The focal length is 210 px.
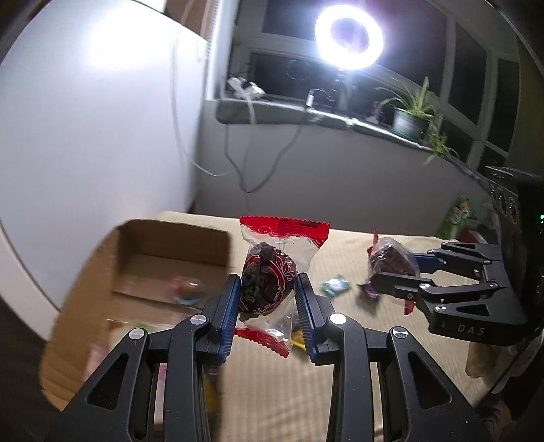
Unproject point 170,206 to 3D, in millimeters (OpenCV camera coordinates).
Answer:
(-240, -47, 474)

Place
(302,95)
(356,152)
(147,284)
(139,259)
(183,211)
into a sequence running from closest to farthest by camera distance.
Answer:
(147,284)
(139,259)
(183,211)
(356,152)
(302,95)

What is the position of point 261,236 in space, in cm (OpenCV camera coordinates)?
(-0.3, 0.6, 12.4)

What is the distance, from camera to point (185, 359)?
5.5 cm

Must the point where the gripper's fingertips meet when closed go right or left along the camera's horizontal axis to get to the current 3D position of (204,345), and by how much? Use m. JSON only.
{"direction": "left", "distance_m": 0.024}

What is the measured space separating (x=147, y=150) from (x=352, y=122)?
59.7cm

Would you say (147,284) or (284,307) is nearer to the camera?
(284,307)

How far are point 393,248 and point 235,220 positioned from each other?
289mm

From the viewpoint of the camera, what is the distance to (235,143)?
62.2cm

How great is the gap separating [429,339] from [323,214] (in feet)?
2.000

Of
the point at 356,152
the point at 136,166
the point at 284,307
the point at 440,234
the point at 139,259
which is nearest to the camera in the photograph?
the point at 284,307

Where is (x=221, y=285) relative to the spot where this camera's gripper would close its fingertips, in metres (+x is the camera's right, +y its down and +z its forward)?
(-0.060, 0.043, 0.133)

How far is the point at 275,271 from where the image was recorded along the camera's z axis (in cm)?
11.0

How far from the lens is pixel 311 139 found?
0.617 meters

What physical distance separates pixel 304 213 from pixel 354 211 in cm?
20.3

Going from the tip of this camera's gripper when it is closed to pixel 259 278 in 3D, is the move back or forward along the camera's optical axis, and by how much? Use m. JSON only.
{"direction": "back", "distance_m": 0.020}

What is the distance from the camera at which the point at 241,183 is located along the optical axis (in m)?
0.703

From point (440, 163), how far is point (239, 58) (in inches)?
48.98

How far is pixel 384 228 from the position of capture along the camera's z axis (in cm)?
82.5

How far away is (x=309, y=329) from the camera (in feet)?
0.249

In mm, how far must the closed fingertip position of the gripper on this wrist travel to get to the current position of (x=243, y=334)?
38

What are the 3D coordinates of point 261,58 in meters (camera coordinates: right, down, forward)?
(-0.042, -1.088, 1.044)

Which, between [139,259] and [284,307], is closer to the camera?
[284,307]

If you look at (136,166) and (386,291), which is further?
(136,166)

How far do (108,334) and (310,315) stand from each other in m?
0.237

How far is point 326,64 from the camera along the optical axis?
1031 mm

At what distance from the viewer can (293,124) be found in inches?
23.20
